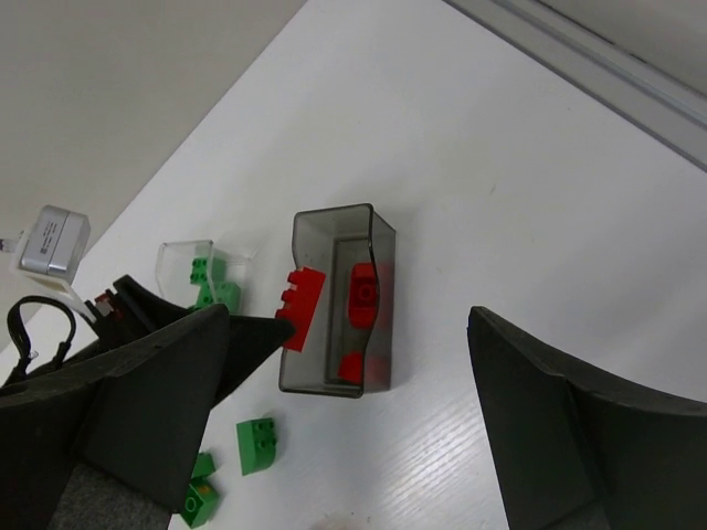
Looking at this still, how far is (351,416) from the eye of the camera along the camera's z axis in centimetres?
39.9

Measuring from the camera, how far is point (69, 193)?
1.858 feet

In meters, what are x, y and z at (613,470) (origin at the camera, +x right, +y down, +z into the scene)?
(0.037, 0.031, 0.063)

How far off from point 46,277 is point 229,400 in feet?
0.837

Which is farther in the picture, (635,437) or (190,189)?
(190,189)

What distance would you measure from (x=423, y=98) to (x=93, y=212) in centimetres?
48.1

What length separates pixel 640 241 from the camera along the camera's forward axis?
329 millimetres

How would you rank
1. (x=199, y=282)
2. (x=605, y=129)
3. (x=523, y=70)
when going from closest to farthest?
(x=605, y=129) → (x=523, y=70) → (x=199, y=282)

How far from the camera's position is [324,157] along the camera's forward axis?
48.7 cm

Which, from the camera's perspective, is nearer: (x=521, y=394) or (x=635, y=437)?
(x=635, y=437)

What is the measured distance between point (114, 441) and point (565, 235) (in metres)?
0.350

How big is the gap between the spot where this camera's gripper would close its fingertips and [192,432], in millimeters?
58

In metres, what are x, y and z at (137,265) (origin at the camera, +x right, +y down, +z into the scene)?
(-0.309, 0.005, 0.589)

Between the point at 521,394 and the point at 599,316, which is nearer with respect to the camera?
the point at 521,394

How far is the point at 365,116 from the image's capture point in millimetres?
476

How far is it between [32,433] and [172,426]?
0.048m

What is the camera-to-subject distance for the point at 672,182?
32.9cm

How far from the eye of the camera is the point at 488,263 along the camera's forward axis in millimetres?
377

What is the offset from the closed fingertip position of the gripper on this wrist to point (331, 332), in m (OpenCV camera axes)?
(-0.025, 0.051, 0.279)

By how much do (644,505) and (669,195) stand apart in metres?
0.342

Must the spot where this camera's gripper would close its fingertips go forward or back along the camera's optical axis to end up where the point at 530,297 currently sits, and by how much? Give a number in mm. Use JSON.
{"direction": "forward", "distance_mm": 205}

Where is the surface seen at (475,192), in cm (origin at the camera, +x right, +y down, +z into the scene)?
(10.3, -6.4, 39.8)

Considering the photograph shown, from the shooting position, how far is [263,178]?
0.522 m

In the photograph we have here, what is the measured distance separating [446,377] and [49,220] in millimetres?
310

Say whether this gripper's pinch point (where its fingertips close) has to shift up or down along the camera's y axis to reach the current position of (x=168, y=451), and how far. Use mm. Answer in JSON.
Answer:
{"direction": "down", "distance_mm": 28}

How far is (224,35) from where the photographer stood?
53.5 cm

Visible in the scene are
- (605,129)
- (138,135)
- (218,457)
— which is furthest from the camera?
(138,135)
